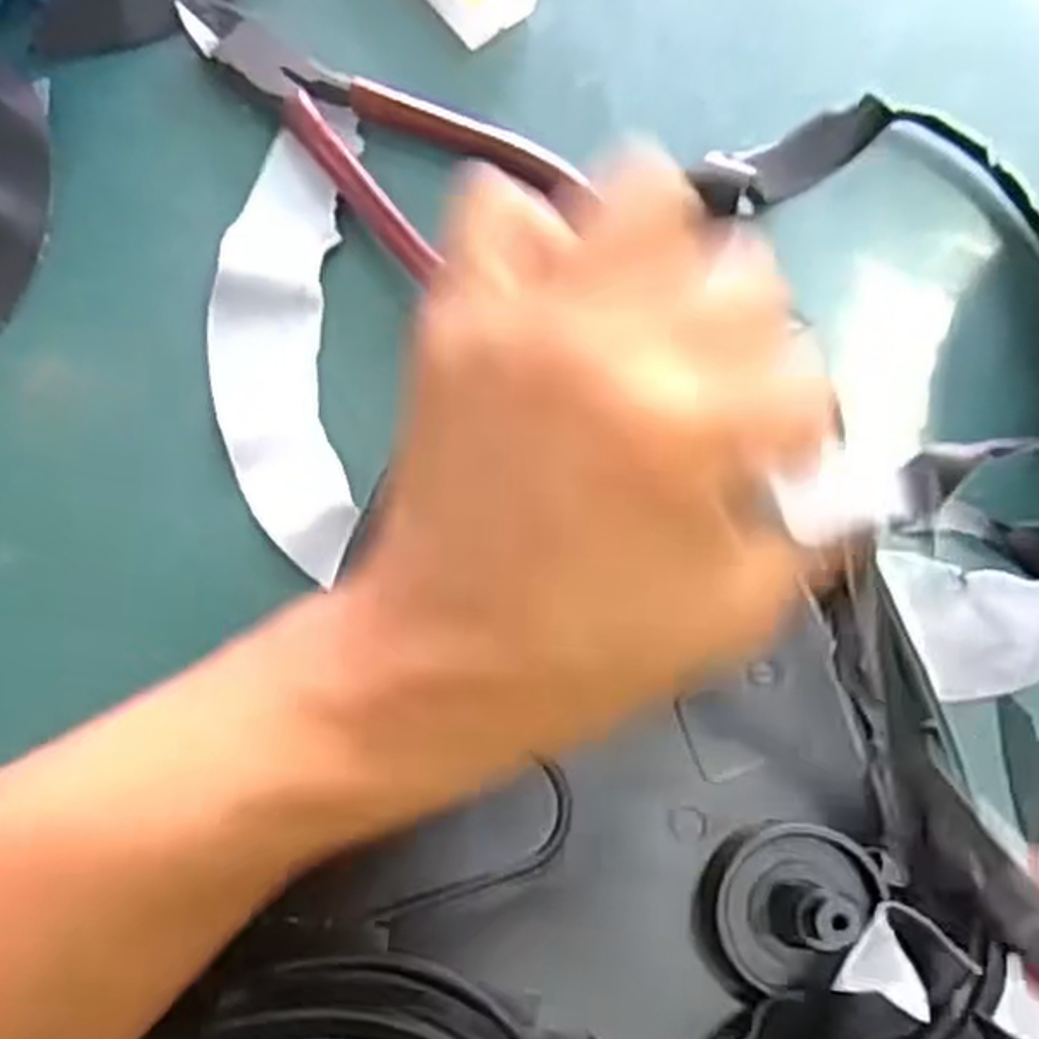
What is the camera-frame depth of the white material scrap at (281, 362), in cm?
33.7
